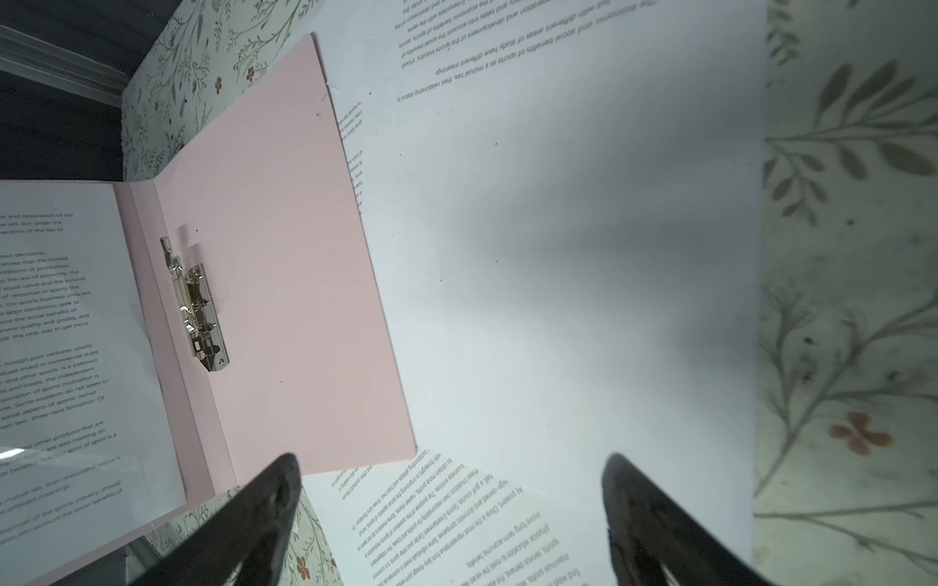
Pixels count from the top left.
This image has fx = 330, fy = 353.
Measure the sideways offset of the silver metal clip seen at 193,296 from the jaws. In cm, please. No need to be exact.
28 to the left
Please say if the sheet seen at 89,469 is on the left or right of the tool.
left
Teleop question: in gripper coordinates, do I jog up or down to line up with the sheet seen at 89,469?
down
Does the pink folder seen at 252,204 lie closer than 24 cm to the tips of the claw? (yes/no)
no
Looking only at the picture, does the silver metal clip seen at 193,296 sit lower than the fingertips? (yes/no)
no
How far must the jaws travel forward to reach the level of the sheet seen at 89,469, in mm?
130
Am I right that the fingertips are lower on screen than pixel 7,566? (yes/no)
no
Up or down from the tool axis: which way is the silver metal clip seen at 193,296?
down
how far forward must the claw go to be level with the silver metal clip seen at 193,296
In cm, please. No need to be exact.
26
